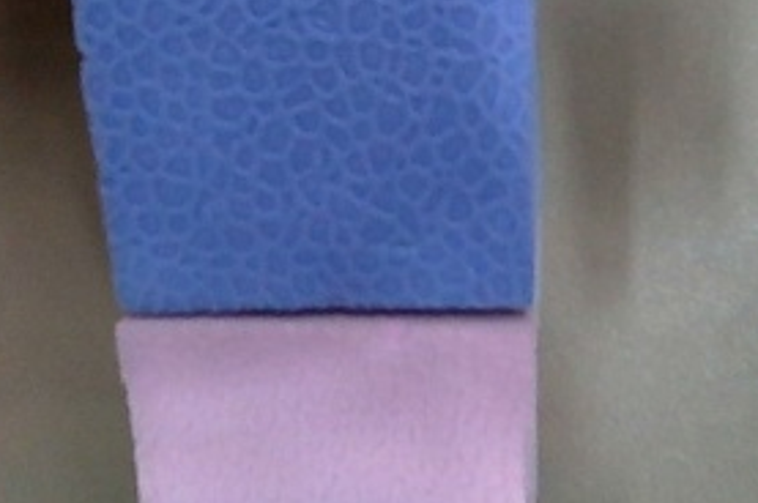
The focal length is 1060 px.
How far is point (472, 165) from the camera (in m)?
0.139
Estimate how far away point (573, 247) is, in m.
0.206
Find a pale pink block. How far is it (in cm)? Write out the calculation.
Position in the image: (332, 493)
Edges: (140, 497), (532, 497)
Span in pixels = 532 − 140 = 392 px
Physical span ≈ 5.7 cm
Depth = focal length × physical span / span in pixels = 1060 × 5.7 / 392 = 15.4 cm
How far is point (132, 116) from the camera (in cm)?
13.9
